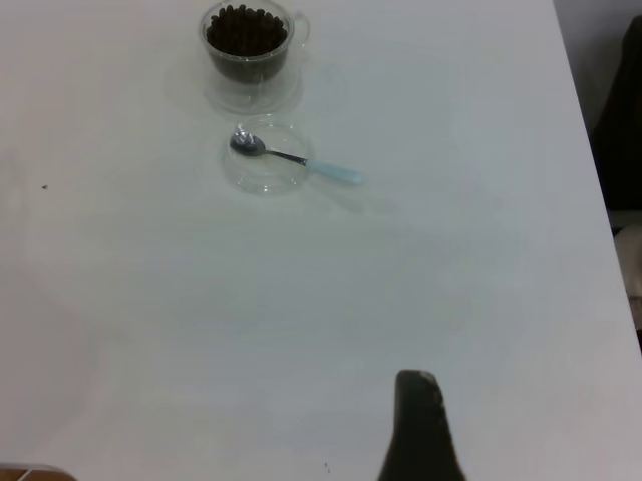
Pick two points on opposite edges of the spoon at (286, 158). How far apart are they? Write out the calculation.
Actual size ~ 12.6 cm
Edges: (231, 136), (353, 185)
Size in pixels = sqrt((353 - 231)**2 + (185 - 136)**2) = 131 px
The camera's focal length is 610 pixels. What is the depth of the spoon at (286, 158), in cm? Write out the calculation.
Distance from the camera = focal length * actual size / size in pixels = 610 * 12.6 / 131 = 58.7 cm
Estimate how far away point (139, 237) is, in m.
0.528
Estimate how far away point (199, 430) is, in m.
0.448
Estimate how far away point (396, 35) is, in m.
0.667
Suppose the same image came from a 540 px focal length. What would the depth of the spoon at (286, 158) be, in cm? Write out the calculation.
Distance from the camera = focal length * actual size / size in pixels = 540 * 12.6 / 131 = 51.9 cm
